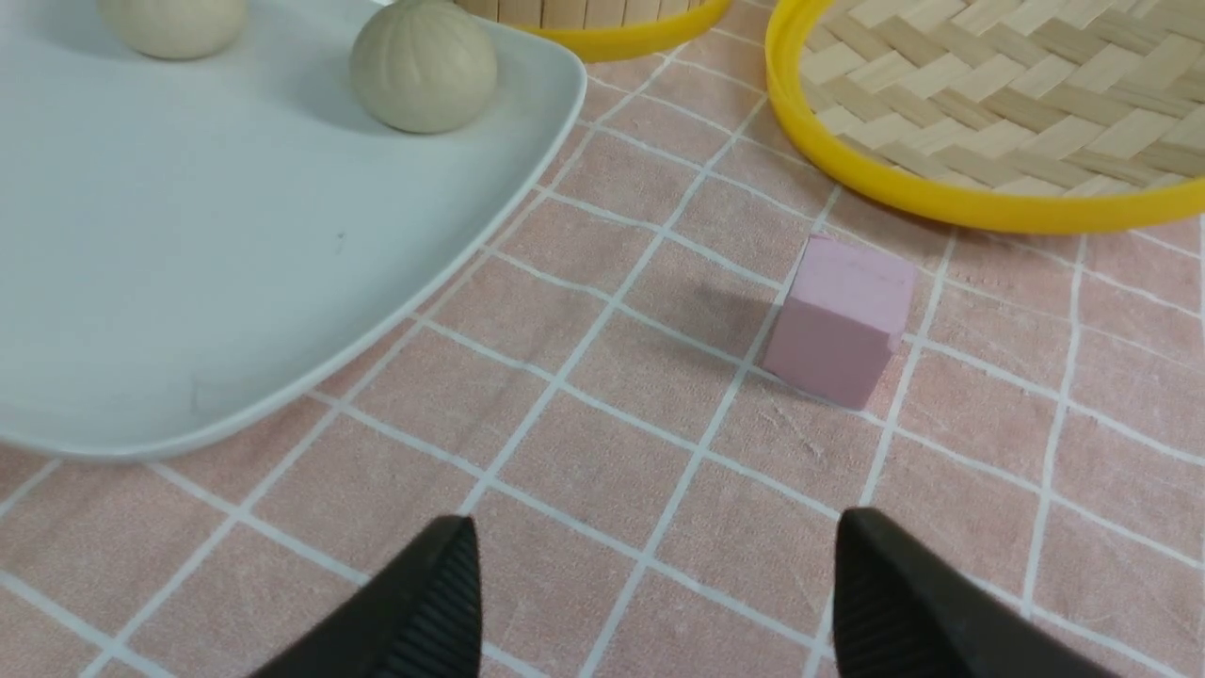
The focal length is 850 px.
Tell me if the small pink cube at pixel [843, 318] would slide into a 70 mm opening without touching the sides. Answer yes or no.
yes
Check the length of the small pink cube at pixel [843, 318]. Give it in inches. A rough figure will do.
approx. 2 in
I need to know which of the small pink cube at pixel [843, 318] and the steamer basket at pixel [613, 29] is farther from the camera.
the steamer basket
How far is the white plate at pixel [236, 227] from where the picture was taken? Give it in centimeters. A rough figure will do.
approx. 28 cm
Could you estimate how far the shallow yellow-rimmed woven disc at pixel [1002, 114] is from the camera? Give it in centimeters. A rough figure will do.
approx. 37 cm
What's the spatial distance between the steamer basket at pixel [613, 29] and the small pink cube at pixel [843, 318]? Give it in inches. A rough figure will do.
approx. 8 in
